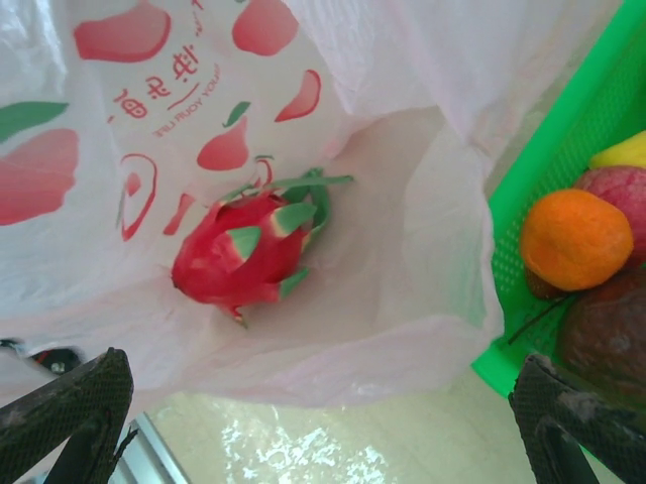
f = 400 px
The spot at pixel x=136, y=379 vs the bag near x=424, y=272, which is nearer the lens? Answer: the bag near x=424, y=272
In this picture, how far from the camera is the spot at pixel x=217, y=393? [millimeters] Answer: Around 358 mm.
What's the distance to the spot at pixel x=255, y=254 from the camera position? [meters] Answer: Around 0.315 m.
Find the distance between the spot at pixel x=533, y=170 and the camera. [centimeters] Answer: Close to 25.3 cm.
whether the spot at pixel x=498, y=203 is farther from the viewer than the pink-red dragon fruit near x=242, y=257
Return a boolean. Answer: false
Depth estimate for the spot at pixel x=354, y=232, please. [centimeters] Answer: 38.9 cm from the camera.
